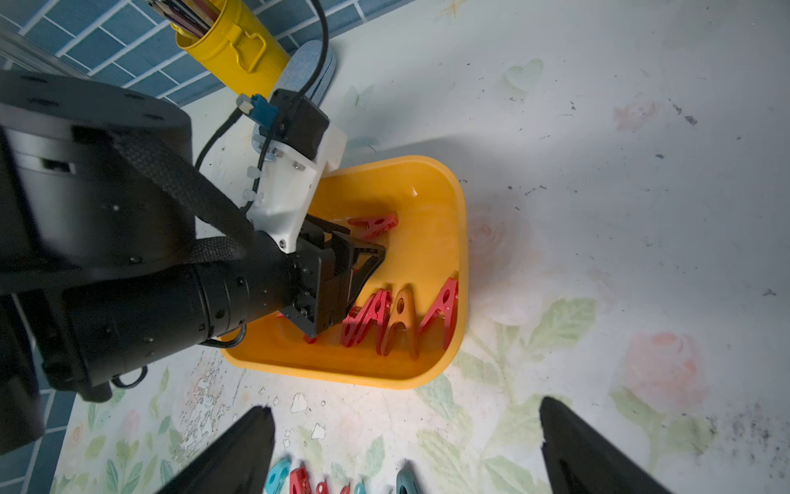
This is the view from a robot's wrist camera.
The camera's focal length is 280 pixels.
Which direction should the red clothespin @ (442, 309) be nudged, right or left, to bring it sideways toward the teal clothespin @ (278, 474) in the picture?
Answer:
left
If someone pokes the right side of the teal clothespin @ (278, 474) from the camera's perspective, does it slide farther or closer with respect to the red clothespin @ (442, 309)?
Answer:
farther
